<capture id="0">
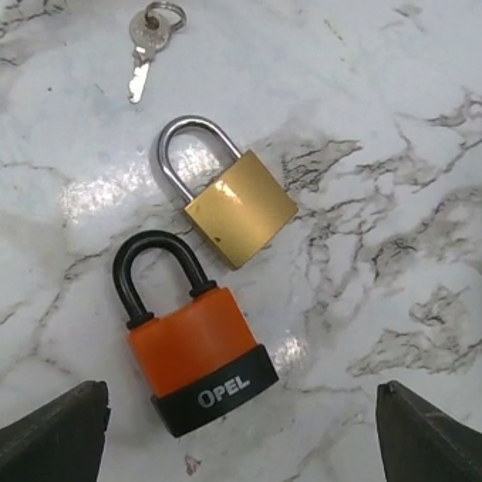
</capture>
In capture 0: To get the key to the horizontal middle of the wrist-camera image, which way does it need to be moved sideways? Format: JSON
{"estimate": "right"}

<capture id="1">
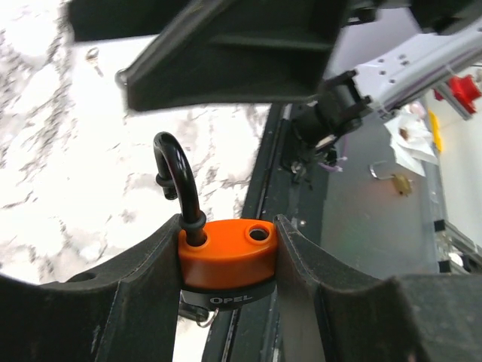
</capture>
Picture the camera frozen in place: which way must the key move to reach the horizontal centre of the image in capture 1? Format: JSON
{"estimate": "right"}

